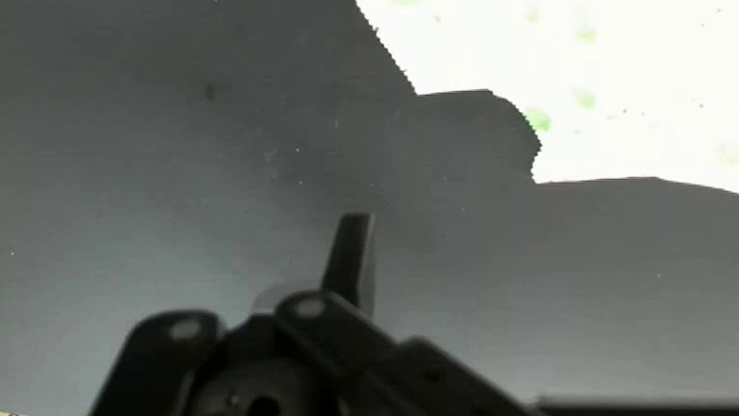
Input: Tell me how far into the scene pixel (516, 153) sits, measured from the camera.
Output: I'd say 35.4 centimetres.
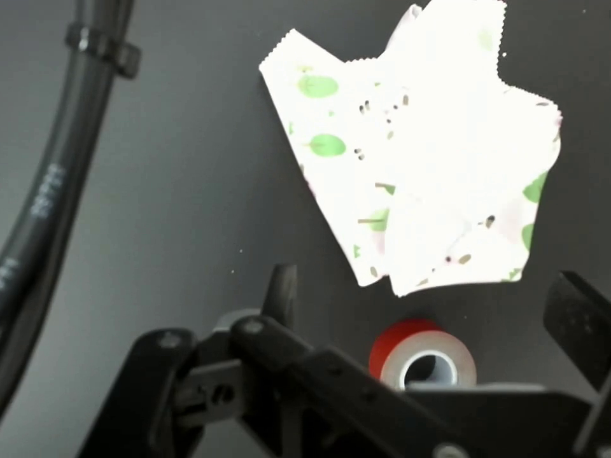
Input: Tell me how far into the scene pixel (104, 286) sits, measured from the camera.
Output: I'd say 24.2 centimetres.
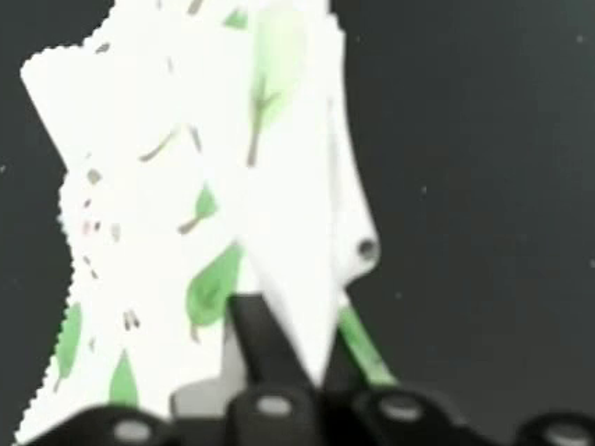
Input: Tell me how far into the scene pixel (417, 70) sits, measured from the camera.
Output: I'd say 28.2 centimetres.
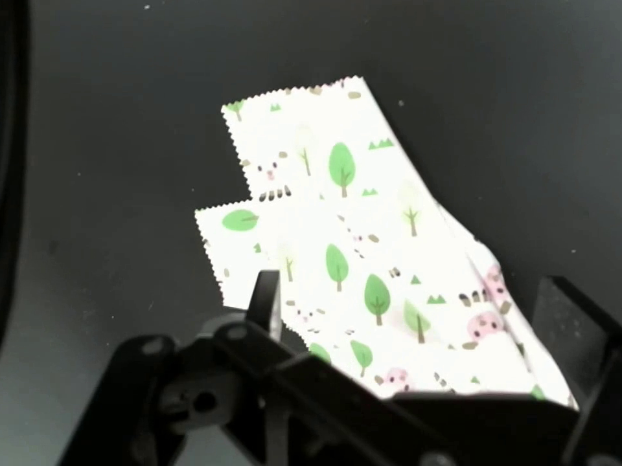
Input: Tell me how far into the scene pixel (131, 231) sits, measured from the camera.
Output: I'd say 26.5 centimetres.
